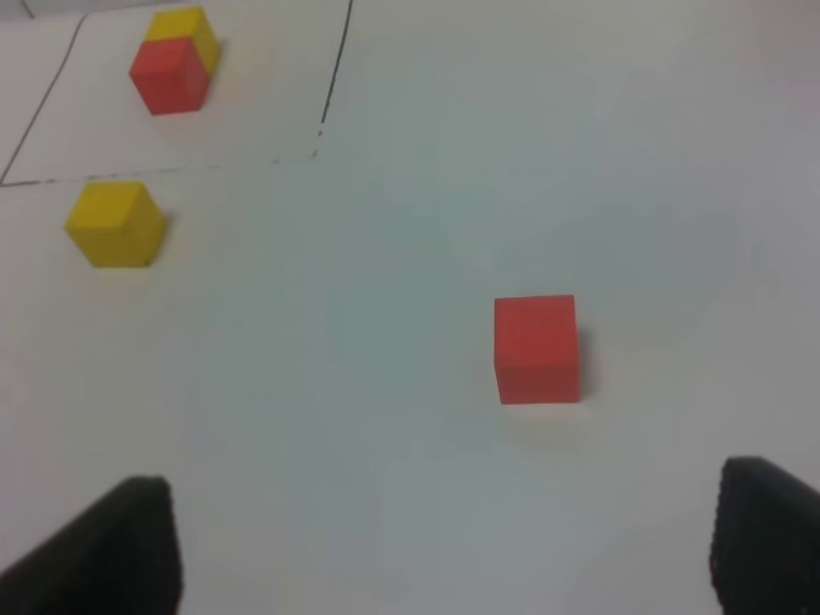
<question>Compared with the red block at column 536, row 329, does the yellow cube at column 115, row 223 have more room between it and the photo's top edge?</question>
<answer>No</answer>
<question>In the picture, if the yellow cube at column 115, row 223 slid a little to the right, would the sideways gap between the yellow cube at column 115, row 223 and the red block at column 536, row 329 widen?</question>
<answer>No</answer>
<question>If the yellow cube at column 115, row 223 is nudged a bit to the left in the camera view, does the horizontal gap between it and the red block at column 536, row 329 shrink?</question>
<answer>No</answer>
